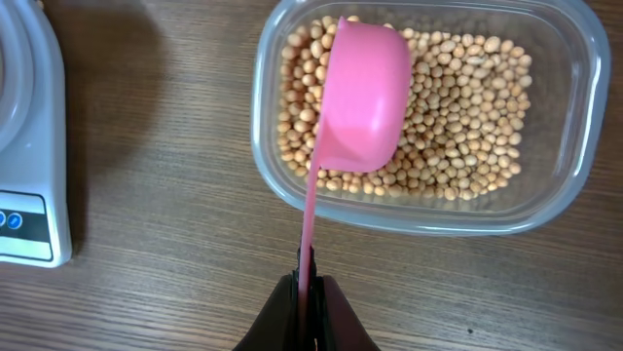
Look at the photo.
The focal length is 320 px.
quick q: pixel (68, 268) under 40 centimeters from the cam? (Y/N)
Y.
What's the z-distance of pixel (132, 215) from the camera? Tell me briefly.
Roughly 24.8 centimeters.
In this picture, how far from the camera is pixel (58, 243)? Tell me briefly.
Estimated at 23.9 centimeters.
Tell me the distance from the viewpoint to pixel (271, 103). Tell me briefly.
It's about 15.7 centimeters away.
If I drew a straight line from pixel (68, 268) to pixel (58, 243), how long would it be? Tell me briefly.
The distance is about 3.3 centimeters.
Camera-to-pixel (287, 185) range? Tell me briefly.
15.9 centimeters from the camera.
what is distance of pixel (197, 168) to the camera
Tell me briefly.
Maybe 23.8 centimeters.
